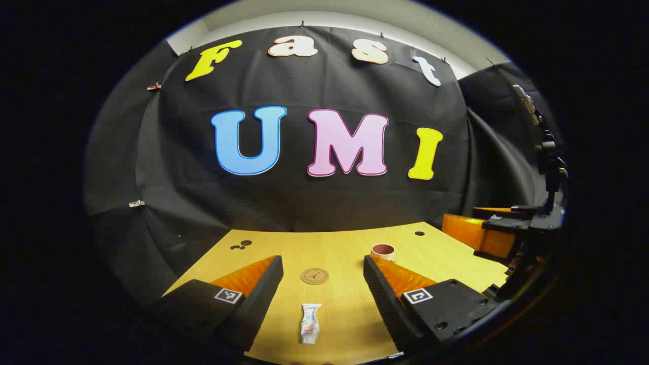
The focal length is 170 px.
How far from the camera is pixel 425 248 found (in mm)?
546

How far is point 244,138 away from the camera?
0.573 m

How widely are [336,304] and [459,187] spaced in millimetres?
1023

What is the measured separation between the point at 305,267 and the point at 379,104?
799 millimetres

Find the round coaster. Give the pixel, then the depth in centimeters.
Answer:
(315, 276), 43.0 centimeters

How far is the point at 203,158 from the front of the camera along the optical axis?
0.560m

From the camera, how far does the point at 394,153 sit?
2.268ft

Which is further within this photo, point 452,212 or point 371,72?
point 452,212

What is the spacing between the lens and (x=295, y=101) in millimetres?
572

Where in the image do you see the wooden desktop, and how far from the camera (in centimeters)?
(345, 243), 65.0 centimeters

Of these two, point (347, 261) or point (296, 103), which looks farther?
point (296, 103)

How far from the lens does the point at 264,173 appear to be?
0.644 meters

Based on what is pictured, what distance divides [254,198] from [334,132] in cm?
47.2

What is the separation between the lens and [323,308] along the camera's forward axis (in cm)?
28.8

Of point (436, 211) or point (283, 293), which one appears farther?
point (436, 211)

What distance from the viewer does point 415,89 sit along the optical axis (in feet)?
1.955

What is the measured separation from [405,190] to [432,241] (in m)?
0.326

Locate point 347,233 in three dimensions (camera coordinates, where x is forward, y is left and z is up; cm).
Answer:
(75.9, -11.2, -26.1)

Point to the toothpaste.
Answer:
[310,323]

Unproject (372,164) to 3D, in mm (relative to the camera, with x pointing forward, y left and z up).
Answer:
(694, -215, 111)
